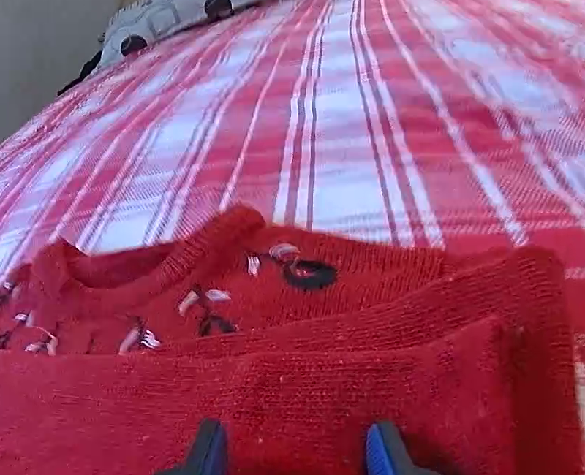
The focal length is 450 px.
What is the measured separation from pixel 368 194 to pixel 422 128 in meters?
0.094

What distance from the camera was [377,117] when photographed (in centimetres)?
34.8

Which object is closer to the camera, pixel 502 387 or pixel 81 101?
pixel 502 387

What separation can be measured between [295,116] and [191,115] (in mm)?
151

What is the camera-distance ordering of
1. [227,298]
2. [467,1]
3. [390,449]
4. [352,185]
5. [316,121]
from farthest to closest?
1. [467,1]
2. [316,121]
3. [352,185]
4. [227,298]
5. [390,449]

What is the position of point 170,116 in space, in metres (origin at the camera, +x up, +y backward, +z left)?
(0.146, -0.508, 0.143)

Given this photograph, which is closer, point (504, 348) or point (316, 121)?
point (504, 348)

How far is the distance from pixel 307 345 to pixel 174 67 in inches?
30.01

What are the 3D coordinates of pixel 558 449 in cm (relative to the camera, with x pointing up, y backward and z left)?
(-5.3, -9.4, -7.1)

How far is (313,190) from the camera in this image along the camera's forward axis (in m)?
0.278

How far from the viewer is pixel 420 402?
0.370ft

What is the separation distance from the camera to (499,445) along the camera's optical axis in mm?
96

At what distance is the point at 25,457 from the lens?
5.37 inches

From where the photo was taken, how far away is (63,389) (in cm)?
16.2

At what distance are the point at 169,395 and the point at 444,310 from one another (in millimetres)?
98

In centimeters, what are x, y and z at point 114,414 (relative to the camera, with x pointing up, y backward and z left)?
(-6.2, -14.5, 6.5)

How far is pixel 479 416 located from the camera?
10.2 centimetres

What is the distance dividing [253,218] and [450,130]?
0.517ft

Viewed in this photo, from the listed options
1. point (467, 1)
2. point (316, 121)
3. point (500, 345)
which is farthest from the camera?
point (467, 1)

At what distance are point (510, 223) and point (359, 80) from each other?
0.276 meters

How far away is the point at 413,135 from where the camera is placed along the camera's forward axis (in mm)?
308

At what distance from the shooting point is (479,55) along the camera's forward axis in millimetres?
439

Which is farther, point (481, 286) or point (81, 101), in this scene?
point (81, 101)
